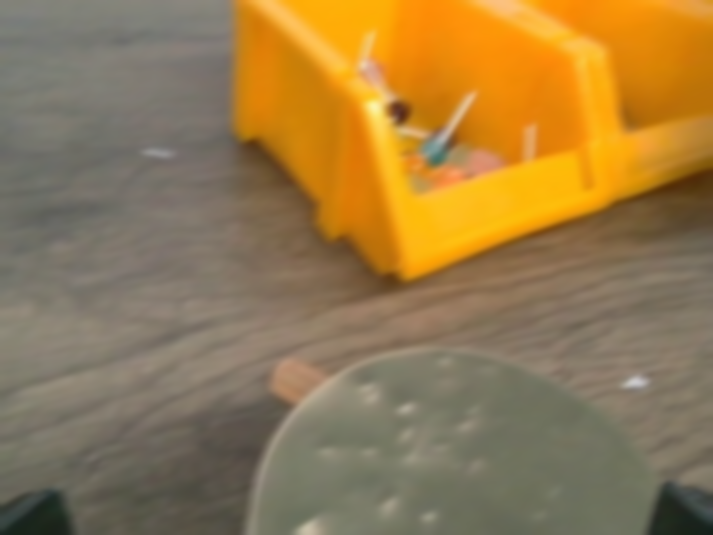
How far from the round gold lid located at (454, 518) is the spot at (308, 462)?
About 2.9 centimetres apart.
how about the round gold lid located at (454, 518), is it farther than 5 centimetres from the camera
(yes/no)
Yes
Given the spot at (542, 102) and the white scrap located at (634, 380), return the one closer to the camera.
That's the white scrap located at (634, 380).
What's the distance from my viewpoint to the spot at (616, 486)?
Roughly 12.1 centimetres from the viewpoint.
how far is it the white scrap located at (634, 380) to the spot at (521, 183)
It's about 9.1 centimetres.
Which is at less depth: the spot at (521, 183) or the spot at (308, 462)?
The spot at (308, 462) is nearer the lens.
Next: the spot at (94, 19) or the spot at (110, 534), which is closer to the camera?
The spot at (110, 534) is closest.
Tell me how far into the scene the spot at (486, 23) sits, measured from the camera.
Roughly 31.0 centimetres.
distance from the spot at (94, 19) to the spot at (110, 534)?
38.4 centimetres or so.
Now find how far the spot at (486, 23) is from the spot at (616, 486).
Around 25.0 centimetres.
